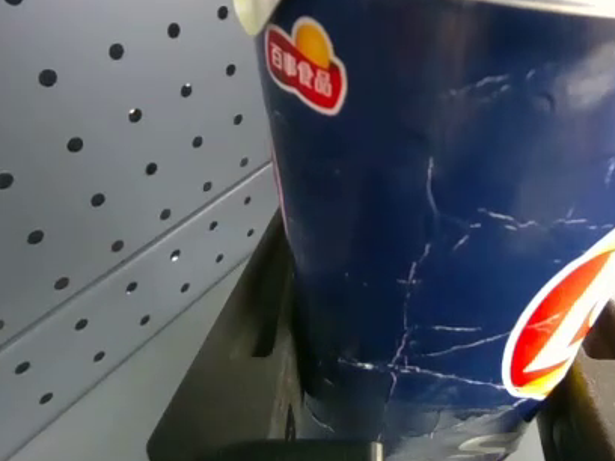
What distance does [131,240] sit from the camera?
9.54 inches

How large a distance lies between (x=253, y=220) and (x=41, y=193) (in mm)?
120

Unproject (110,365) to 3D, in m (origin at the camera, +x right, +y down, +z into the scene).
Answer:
(-0.095, 0.066, 0.252)

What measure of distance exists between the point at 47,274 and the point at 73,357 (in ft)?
0.14

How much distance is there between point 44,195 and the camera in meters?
0.21

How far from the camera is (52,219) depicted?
0.21 metres

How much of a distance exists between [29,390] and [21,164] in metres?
0.10

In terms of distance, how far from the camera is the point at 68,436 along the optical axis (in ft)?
0.73

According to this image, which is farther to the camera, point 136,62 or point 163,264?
point 163,264

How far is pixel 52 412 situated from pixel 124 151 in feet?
0.40

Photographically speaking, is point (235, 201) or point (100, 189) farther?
point (235, 201)

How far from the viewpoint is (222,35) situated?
0.23 m

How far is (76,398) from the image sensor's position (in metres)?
0.24

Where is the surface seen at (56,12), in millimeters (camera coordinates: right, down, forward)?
(-84, -74, 176)

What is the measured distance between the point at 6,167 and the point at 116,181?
0.142ft

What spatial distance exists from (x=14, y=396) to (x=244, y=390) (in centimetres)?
19.5

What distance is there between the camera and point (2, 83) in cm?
17.8

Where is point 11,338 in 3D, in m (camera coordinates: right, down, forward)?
(-0.121, 0.045, 0.217)

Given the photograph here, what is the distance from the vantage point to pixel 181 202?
25.5 cm

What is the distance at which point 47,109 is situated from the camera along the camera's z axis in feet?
0.63

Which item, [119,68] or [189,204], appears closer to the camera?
[119,68]
